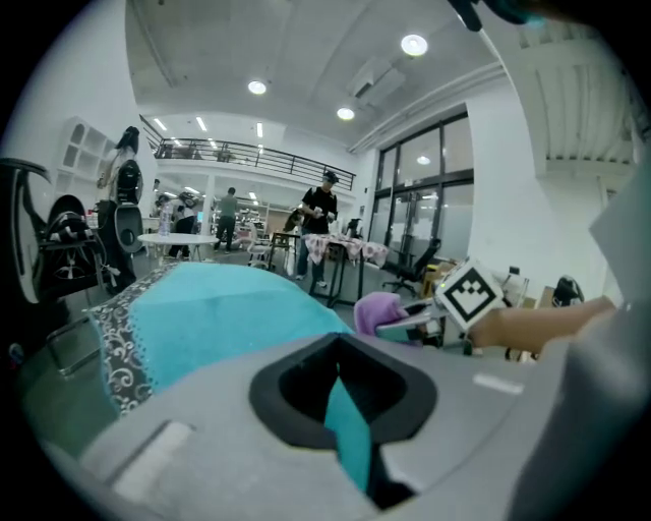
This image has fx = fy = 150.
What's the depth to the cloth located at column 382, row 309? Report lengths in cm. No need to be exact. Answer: about 24 centimetres
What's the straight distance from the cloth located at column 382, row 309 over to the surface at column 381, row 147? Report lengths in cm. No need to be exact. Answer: about 639 centimetres
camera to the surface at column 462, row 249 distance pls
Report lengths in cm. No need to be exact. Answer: about 275 centimetres
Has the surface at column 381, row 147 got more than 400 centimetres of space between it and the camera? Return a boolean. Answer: true
